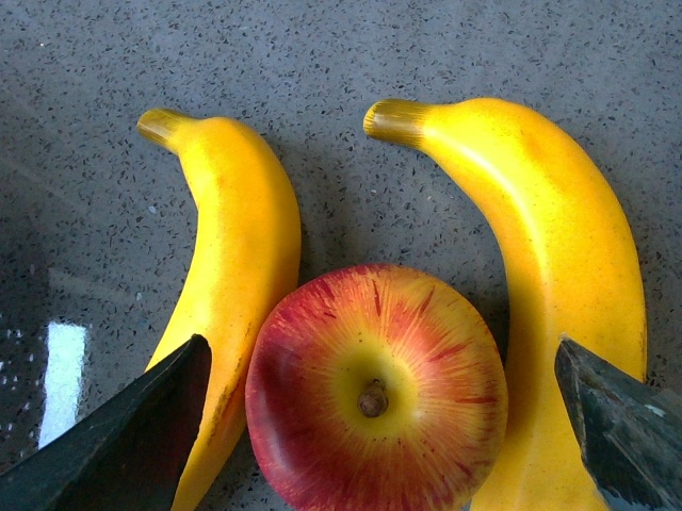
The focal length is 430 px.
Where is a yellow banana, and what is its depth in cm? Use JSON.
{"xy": [247, 249], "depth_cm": 13.9}
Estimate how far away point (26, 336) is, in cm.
17.4
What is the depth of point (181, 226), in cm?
18.3
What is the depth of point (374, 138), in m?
0.191
